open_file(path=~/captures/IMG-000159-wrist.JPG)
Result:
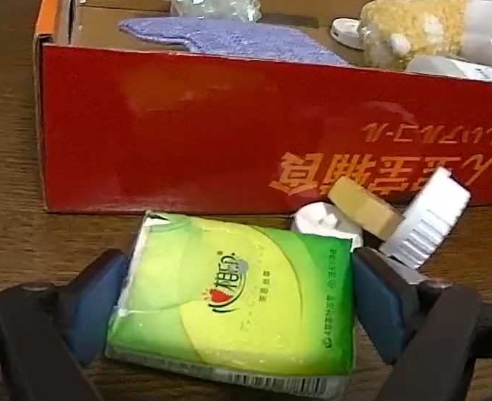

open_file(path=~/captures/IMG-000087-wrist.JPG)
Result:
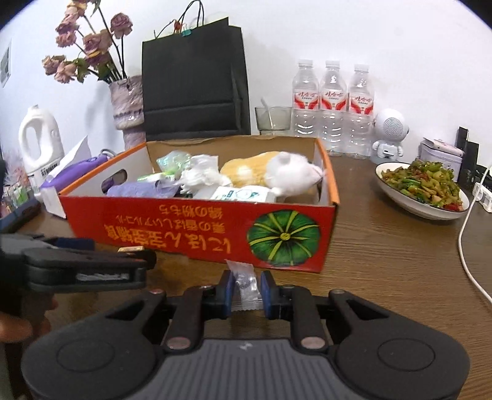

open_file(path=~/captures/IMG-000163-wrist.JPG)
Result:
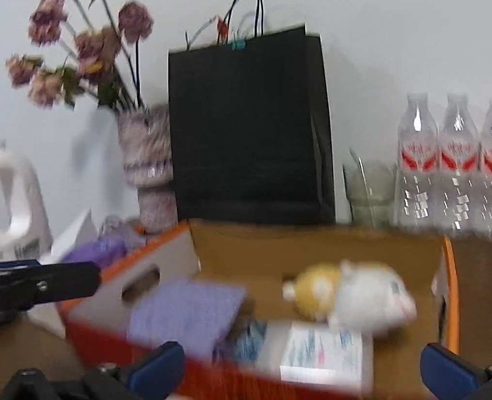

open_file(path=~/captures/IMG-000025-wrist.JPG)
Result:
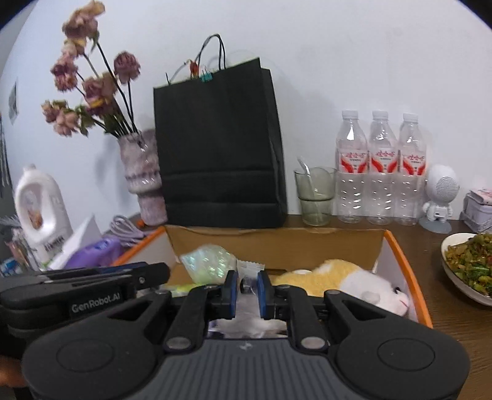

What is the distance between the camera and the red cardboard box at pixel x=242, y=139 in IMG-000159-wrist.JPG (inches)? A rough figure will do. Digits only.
8
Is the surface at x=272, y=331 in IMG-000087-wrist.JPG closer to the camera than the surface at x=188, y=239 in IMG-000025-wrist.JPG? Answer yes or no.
Yes
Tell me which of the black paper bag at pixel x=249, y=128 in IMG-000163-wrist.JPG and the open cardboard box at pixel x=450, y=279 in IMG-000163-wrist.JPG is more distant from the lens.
black paper bag
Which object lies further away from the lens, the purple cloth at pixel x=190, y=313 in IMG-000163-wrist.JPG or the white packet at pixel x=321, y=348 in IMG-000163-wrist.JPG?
purple cloth
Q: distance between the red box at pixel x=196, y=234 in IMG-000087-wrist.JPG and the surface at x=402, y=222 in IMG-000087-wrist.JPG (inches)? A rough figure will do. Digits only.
10
